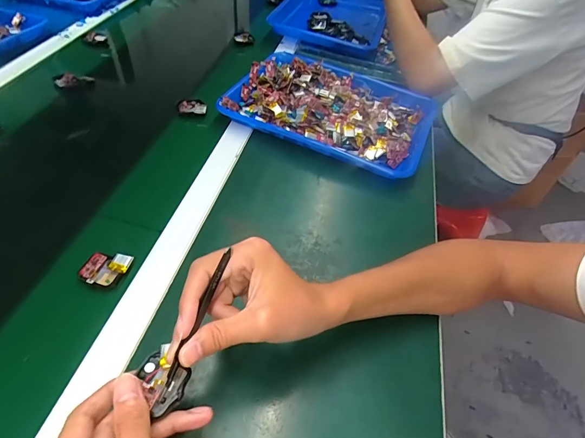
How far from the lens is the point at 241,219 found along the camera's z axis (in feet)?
1.533

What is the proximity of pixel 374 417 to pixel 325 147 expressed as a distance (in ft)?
1.177

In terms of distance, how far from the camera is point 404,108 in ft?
2.172

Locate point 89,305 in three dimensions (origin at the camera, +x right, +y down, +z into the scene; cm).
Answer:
(-21.2, 9.1, 37.8)

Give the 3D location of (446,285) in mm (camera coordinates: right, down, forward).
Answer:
(156, 68, 368)

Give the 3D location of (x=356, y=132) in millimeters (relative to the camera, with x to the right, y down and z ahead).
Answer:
(102, -139, 584)

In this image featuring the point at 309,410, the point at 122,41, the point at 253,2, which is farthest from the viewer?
the point at 122,41

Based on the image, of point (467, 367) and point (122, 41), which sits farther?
point (122, 41)

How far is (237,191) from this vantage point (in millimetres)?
503

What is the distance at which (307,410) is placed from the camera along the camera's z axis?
0.334 meters

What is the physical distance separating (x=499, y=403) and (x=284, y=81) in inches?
41.20

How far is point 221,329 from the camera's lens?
266 millimetres

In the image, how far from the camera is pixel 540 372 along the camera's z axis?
42.71 inches

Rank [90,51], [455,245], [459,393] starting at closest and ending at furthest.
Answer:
[455,245], [90,51], [459,393]

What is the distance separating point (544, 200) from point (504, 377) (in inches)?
32.00

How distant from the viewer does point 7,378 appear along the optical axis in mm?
329

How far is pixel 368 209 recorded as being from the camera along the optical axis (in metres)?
0.512

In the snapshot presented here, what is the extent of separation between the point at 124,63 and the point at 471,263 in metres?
2.493

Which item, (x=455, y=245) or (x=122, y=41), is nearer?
(x=455, y=245)

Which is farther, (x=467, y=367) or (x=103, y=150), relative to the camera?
(x=103, y=150)

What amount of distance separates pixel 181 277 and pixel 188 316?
6.75 inches

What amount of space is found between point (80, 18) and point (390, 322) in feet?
2.984

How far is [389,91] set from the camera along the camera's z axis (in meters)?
0.690
